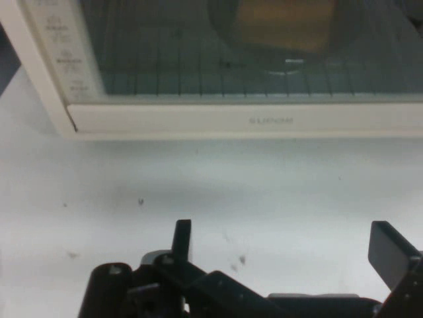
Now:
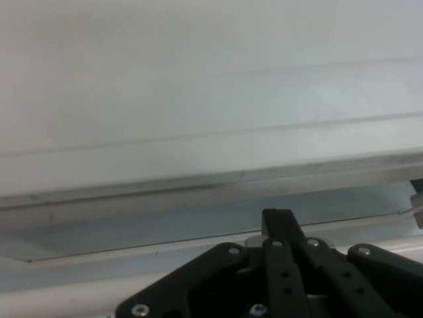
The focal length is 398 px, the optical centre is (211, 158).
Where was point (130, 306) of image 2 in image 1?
on the gripper
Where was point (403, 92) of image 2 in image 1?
out of view
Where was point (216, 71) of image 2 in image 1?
out of view
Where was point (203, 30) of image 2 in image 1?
out of view
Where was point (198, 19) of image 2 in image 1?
out of view
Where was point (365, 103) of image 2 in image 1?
out of view
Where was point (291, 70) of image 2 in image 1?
out of view
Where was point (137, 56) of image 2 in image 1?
out of view
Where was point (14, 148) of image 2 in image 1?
out of view
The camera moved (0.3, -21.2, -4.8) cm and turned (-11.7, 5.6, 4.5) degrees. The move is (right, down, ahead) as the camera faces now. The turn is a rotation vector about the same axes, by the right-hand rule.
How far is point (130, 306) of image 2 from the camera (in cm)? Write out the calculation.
Same point in image 1: it moves with the camera, so can't triangulate
Estimated depth ≈ 10.3 cm
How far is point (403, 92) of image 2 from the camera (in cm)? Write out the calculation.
Same point in image 1: out of view, so can't triangulate
Estimated depth ≈ 21.2 cm
